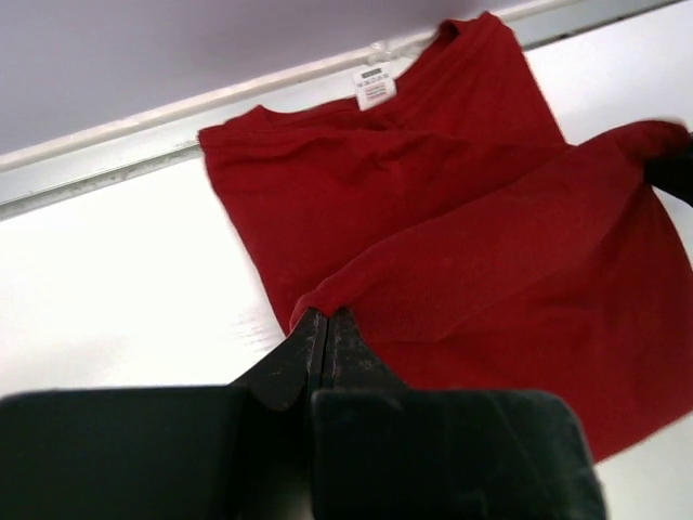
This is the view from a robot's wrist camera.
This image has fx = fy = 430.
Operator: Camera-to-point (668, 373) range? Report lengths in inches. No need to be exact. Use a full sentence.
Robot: Measured from the camera, point (668, 373) is 10 inches away.
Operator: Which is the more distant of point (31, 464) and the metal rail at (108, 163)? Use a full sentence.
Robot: Checking point (31, 464) against the metal rail at (108, 163), the farther from the camera turns out to be the metal rail at (108, 163).
